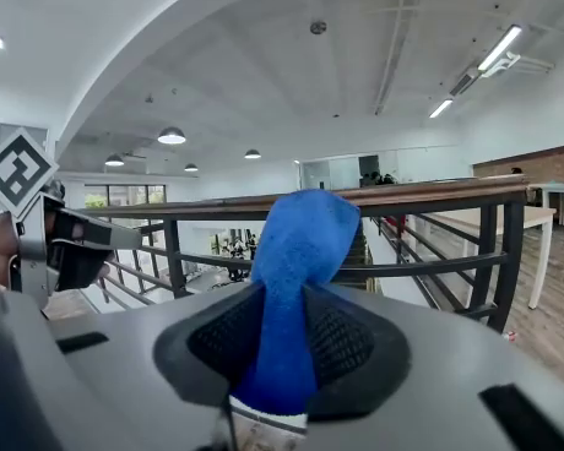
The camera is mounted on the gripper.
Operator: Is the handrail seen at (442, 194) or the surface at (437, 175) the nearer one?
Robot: The handrail seen at (442, 194).
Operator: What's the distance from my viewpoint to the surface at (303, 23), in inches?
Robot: 72 inches.
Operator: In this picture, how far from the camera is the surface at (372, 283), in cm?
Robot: 383 centimeters.
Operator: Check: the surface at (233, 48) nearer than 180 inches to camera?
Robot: Yes.
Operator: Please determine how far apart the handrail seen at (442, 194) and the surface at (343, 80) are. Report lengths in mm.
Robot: 4692 millimeters.
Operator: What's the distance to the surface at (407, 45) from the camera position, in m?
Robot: 1.90 meters.
